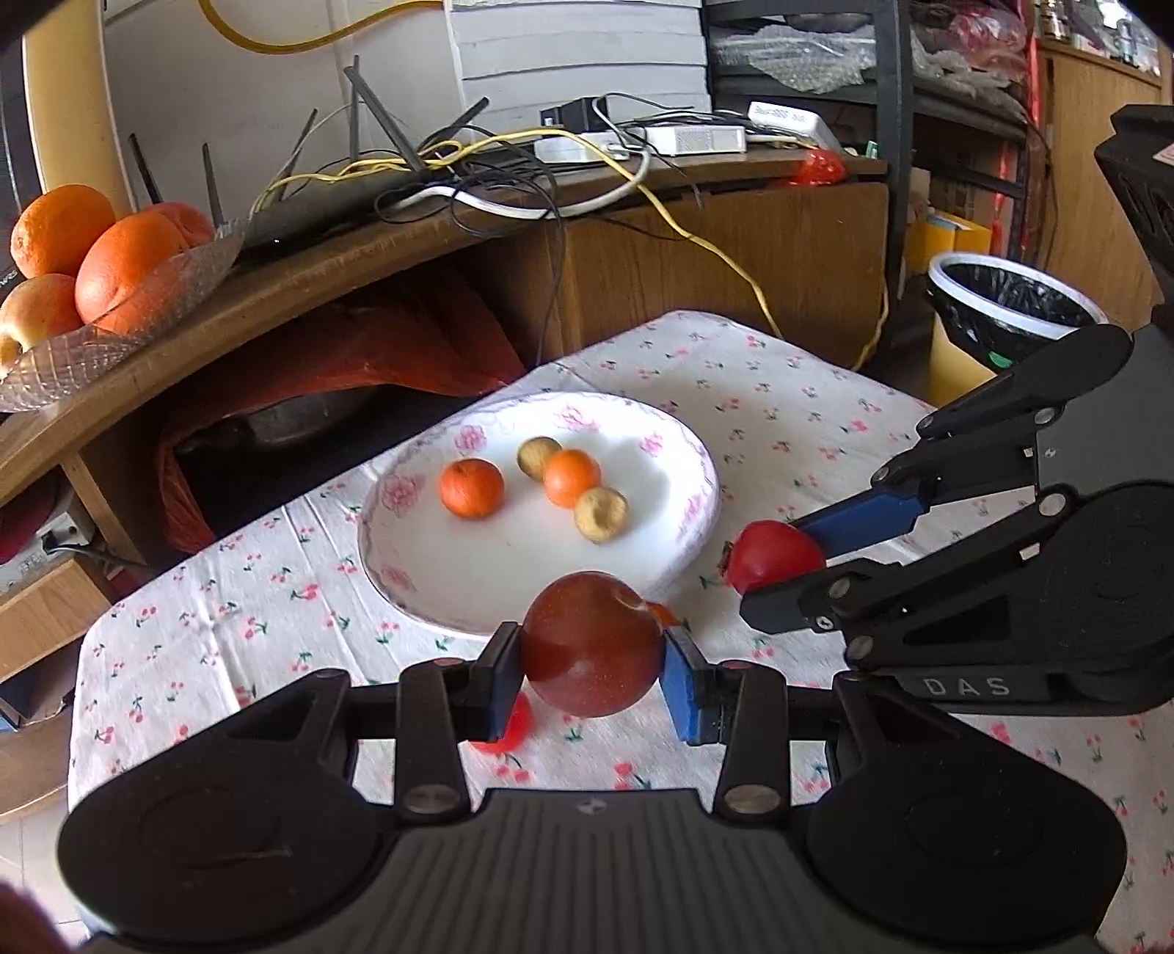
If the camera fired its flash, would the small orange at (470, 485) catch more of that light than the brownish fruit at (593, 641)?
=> no
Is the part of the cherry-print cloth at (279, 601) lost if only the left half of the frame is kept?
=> no
